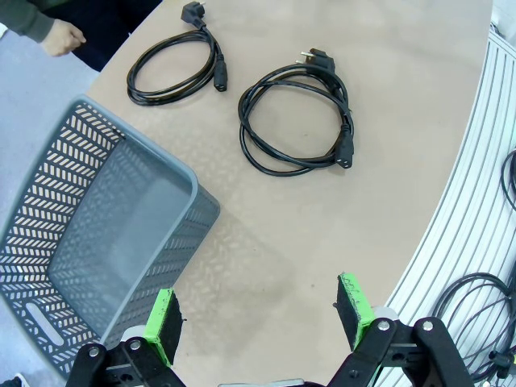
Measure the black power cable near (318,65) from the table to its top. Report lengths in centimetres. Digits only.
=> 3.9
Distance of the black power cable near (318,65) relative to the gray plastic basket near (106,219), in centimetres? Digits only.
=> 38.1
